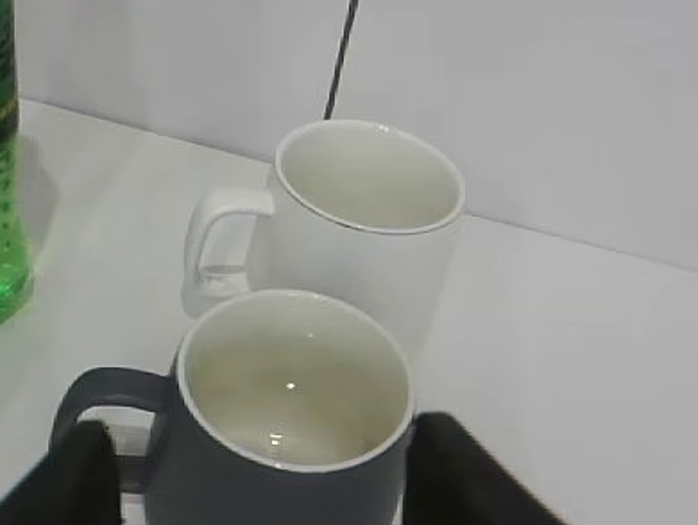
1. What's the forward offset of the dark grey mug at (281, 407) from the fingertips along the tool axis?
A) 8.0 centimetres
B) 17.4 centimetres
B)
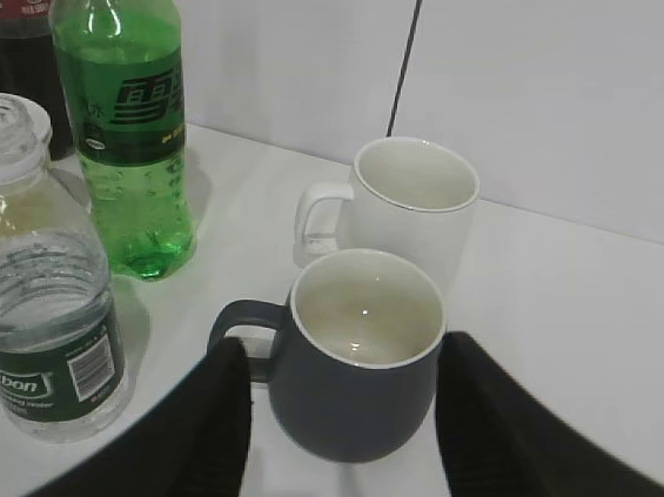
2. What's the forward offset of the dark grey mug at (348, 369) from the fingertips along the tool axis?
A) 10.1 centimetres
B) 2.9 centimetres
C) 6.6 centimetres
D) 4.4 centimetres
A)
